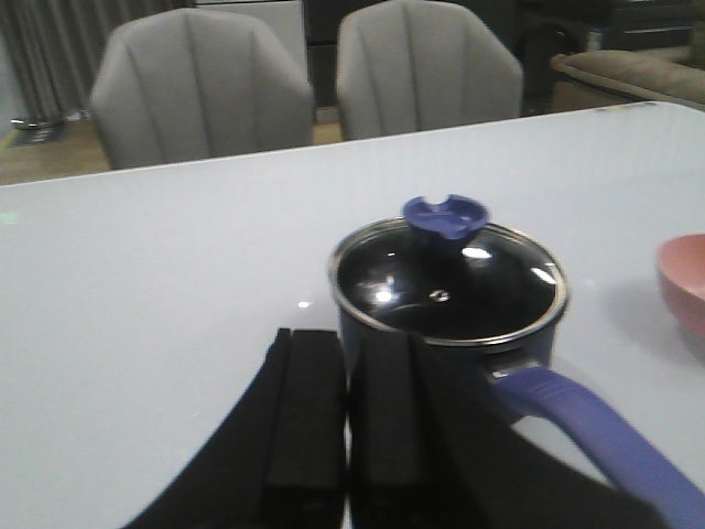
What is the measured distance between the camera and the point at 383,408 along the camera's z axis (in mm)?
87

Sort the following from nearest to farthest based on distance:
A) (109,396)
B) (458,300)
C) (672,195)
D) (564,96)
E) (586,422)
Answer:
(586,422)
(458,300)
(109,396)
(672,195)
(564,96)

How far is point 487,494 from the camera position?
6.1 centimetres

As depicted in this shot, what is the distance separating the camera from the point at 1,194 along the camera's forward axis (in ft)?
2.503

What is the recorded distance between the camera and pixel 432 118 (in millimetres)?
1411

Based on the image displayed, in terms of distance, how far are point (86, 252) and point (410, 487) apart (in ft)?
2.062

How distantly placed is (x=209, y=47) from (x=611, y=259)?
3.390 ft

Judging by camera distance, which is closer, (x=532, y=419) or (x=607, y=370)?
(x=532, y=419)

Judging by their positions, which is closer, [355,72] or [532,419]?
[532,419]

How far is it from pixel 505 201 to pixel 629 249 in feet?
0.551

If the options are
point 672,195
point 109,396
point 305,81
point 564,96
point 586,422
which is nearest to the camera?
point 586,422

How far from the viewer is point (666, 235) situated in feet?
2.005

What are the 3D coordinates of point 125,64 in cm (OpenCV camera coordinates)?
(-49.2, -37.9, 117.4)

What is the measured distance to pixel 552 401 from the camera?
280mm

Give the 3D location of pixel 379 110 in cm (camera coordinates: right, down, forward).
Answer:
(6.5, -32.3, 134.8)

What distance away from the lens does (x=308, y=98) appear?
4.058ft

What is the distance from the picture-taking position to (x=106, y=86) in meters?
1.137

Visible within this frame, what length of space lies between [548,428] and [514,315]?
9.7cm

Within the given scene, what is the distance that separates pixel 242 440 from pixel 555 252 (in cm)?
56.3

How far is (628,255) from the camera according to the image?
22.71 inches

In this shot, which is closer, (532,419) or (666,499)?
(666,499)

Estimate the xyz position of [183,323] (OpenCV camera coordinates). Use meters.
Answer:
(-0.157, 0.077, 0.499)

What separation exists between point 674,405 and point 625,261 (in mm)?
200
